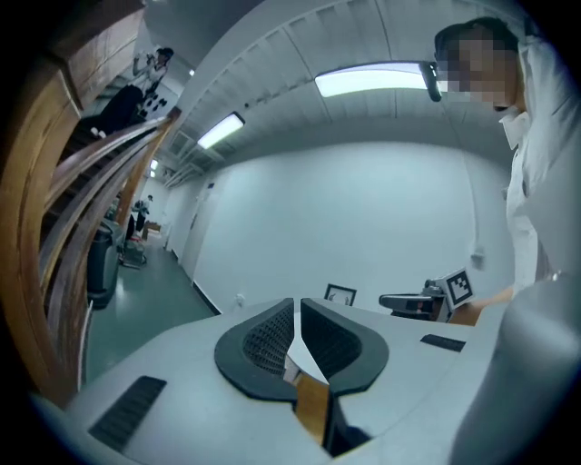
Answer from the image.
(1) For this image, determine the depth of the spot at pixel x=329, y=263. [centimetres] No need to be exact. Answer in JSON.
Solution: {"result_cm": 95}
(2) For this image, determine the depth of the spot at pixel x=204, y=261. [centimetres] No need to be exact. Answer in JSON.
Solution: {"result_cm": 183}
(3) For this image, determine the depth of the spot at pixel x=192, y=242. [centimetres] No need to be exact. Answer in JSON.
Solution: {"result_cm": 225}
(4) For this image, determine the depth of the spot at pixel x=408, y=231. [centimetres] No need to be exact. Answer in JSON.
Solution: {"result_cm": 74}
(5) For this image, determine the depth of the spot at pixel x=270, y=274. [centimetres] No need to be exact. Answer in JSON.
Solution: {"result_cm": 118}
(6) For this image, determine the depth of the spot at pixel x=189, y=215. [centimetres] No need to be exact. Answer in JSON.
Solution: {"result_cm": 276}
